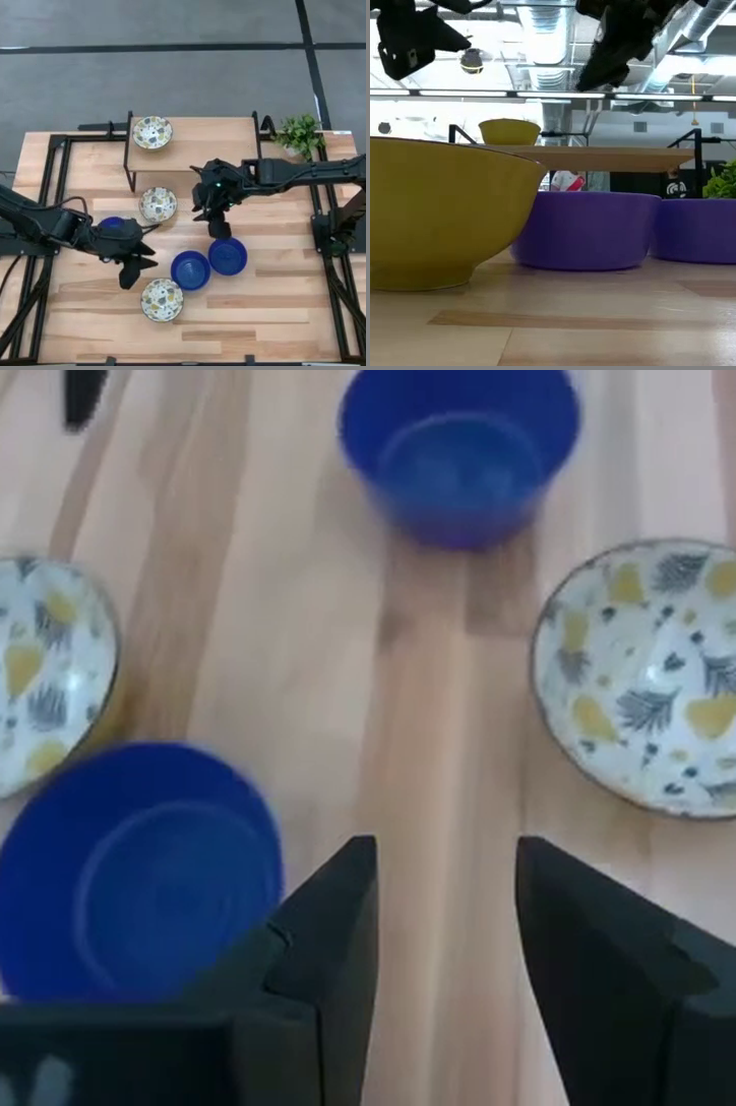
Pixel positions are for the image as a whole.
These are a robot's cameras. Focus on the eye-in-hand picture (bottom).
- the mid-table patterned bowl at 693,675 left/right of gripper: right
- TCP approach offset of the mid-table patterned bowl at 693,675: 196 millimeters
